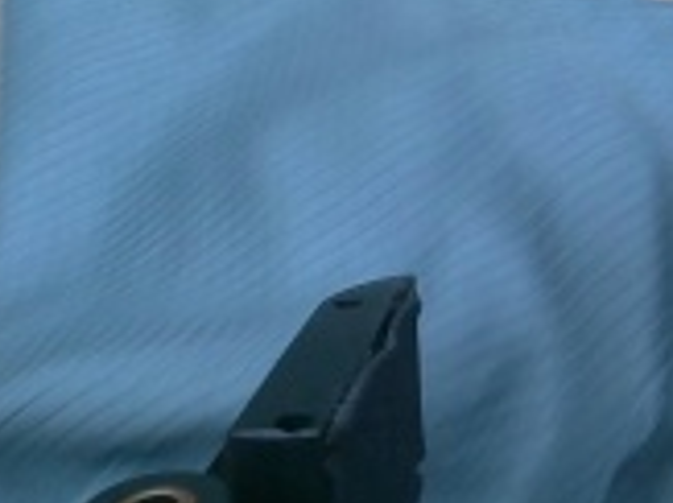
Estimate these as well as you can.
Could you estimate how far the cloth @ (497, 191) is from the camera (inches)? Round it. Leave out the unit.
Answer:
5
Let me check the distance from the cloth @ (497, 191) to the spot at (373, 43). I need it in inches. Round it. Leave out the unit.
Answer:
2
How much distance separates the camera from the spot at (567, 237) (inches)? Round it. Leave out the unit.
Answer:
5
Report the depth value at the spot at (43, 451). I need it in inches. Round it. Leave out the unit.
Answer:
6
What distance is the spot at (307, 125) from the camera at (inches)? Round it. Leave out the unit.
Answer:
6
depth check: the spot at (373, 43) vs the spot at (353, 237), which is farther
Answer:
spot at (373, 43)
